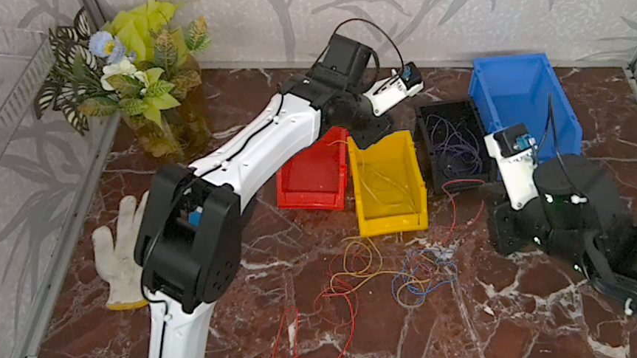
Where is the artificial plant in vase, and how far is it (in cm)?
(139, 66), 90.2 cm
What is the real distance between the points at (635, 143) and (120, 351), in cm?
101.0
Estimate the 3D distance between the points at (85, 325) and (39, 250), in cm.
19.2
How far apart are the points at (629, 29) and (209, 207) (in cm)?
105.4
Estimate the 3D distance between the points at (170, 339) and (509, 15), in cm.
92.6
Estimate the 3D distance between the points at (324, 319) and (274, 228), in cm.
18.9
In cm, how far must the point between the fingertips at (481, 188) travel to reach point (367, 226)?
27.4
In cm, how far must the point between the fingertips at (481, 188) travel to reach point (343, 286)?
31.6
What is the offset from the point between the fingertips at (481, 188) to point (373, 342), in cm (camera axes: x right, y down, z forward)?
-14.1, 25.8, 12.5
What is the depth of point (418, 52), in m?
1.240
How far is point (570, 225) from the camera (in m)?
0.525
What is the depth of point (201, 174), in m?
0.549
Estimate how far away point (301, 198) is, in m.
0.953
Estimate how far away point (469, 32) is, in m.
1.216
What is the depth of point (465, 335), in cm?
85.6
